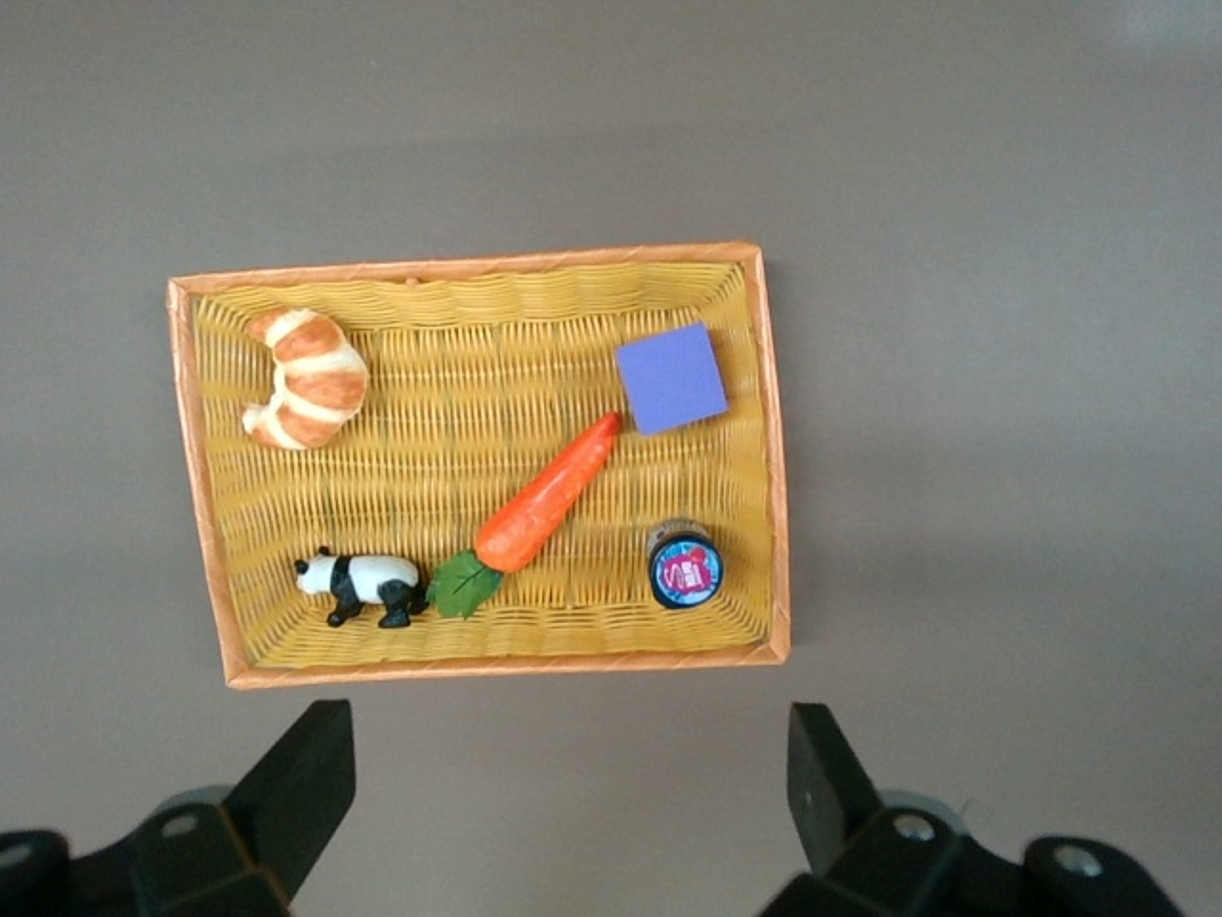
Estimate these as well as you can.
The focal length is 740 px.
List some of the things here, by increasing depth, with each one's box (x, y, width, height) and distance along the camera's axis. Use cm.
small jar: [647, 518, 77, 91]; 47.2 cm
blue square block: [617, 323, 110, 113]; 48.3 cm
croissant: [242, 308, 127, 141]; 50.1 cm
orange carrot: [474, 411, 147, 162]; 52.1 cm
toy panda: [294, 546, 134, 83]; 53.2 cm
yellow wicker basket: [168, 243, 622, 445]; 54.7 cm

